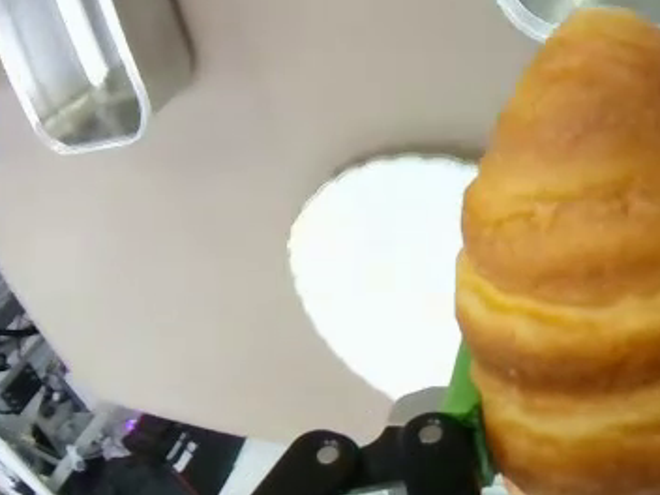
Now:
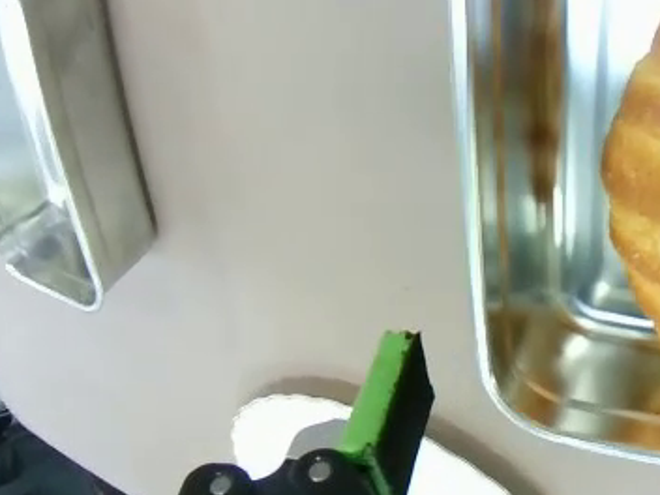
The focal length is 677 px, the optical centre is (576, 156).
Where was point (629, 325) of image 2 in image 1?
out of view
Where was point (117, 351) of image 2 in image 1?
[175, 232]
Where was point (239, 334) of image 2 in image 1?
[285, 139]
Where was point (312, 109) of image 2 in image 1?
out of view
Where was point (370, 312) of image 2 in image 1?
[400, 48]
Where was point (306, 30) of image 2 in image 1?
out of view
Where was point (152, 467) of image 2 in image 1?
[230, 370]
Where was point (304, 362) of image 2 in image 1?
[349, 141]
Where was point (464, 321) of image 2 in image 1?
[484, 22]
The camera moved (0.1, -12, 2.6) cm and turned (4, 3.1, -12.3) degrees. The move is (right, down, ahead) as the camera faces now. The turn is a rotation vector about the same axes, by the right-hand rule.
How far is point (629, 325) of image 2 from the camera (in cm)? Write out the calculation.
In image 1: out of view, so can't triangulate
Depth by eye ≈ 25.4 cm
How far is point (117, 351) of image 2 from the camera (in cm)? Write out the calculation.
In image 1: (175, 232)
Lens distortion: too large to triangulate
Depth by eye ≈ 39.0 cm
